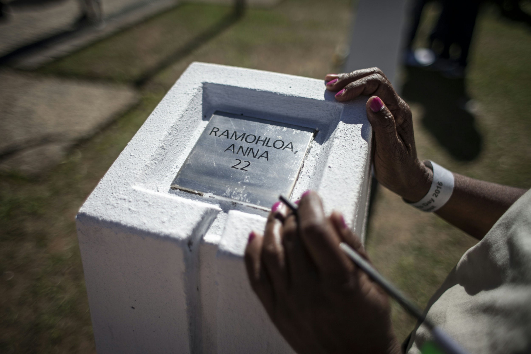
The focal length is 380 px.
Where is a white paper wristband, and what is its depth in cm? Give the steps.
Position in the image: (436, 189)
Edge pixels: (428, 211), (444, 168)
Size in the image = √((444 - 428)² + (211 - 168)²) = 46 px
Real size ≈ 5.4 cm
Depth = focal length · real size / size in the image = 380 · 5.4 / 46 = 44.6 cm
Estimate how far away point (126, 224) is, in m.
0.321
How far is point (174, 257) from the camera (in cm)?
31.8
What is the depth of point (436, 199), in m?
0.449
